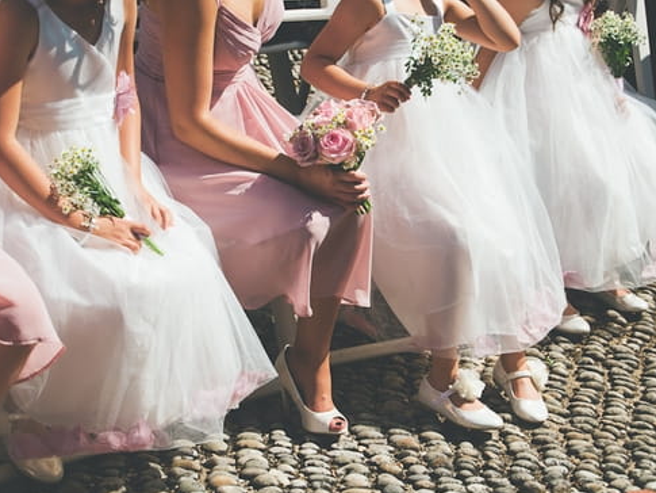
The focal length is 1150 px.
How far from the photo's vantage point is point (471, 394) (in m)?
4.08

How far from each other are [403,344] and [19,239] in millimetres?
1749

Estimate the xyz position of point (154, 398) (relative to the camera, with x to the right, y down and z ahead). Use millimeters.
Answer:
(-505, 444, 3376)

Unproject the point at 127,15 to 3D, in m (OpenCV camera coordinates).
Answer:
(-0.66, -0.76, 3.80)

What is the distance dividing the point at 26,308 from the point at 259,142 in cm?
124

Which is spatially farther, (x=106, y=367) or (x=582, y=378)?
(x=582, y=378)

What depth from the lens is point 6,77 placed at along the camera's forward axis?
3403 mm

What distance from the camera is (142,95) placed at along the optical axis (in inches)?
162

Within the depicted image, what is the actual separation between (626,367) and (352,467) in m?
1.48

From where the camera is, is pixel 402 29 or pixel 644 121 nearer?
pixel 402 29

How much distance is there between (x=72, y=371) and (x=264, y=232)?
2.67 feet

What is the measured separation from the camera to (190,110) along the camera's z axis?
3861 millimetres

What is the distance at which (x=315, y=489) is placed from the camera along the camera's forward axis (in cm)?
369

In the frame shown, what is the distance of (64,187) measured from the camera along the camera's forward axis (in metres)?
3.42

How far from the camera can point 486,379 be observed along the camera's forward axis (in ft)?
15.0

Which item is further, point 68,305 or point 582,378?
point 582,378

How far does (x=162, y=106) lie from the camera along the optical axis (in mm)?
4094

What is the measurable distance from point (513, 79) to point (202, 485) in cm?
232

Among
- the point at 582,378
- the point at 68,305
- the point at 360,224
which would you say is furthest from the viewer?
the point at 582,378

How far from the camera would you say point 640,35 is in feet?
17.1

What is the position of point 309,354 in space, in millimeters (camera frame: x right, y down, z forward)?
(-66, 374, 4017)

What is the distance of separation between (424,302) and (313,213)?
1.90ft

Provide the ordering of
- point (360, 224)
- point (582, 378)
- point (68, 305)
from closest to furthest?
point (68, 305) < point (360, 224) < point (582, 378)
